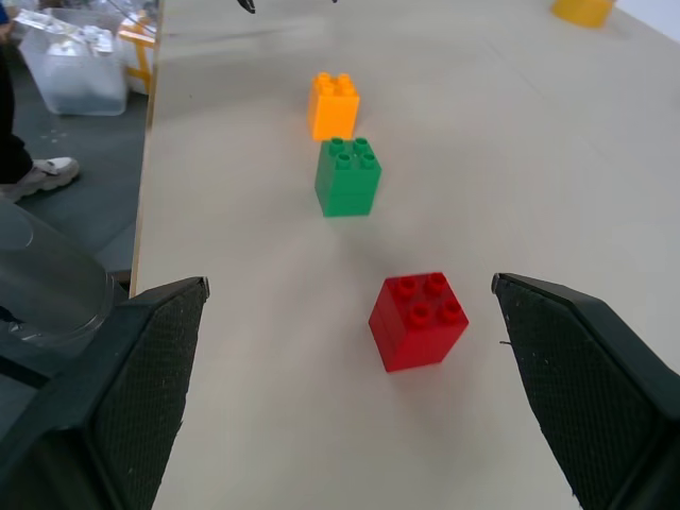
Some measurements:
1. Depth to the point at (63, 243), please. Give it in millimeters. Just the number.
424
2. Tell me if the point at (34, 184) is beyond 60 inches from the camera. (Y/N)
N
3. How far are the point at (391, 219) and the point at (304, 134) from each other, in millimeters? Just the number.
104
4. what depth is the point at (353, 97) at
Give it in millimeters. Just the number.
301
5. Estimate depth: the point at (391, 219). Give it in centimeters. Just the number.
27.4
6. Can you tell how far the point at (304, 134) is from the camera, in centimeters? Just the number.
32.3
